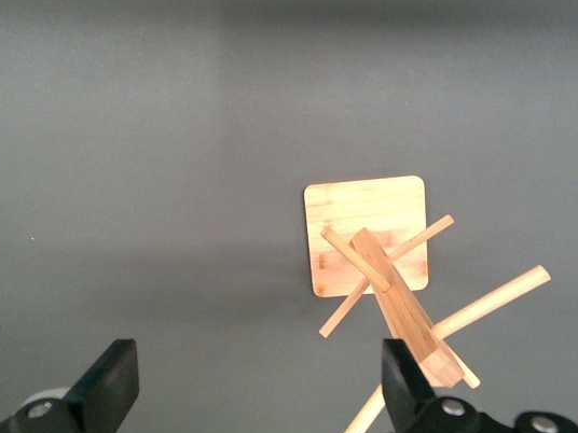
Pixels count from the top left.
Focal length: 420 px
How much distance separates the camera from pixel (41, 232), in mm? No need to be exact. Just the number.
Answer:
603
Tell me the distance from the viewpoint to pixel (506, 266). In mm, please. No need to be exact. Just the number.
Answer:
593
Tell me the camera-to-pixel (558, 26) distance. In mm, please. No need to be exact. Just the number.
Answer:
532
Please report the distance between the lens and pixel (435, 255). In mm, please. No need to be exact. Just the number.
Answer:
593
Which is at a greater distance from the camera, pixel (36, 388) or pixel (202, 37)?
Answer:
pixel (36, 388)
